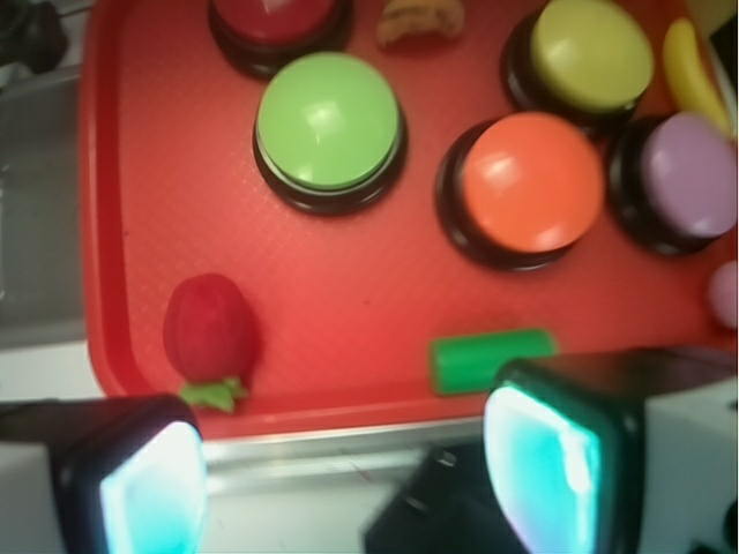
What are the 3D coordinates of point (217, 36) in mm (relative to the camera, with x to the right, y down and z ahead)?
(-77, -142, 210)

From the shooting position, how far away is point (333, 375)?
21.3cm

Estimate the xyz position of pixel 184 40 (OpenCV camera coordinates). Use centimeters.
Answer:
(-10.5, -15.2, 22.8)

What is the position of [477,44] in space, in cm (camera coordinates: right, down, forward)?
(7.8, -14.7, 22.7)

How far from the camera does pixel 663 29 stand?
0.762 ft

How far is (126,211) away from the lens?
22.2 cm

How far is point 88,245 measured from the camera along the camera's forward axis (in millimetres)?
207

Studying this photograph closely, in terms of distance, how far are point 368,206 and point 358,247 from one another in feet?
0.082

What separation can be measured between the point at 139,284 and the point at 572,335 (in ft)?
0.830

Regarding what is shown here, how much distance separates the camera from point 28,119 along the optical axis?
0.236 m

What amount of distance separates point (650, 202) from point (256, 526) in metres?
0.286

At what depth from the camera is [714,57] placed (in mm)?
225

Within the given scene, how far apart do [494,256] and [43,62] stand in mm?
315

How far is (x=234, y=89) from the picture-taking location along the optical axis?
22.5 cm

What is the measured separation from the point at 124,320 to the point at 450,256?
0.191m

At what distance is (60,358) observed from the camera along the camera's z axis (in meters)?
0.224

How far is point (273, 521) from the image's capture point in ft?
0.698

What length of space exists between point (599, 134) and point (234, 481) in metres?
0.291
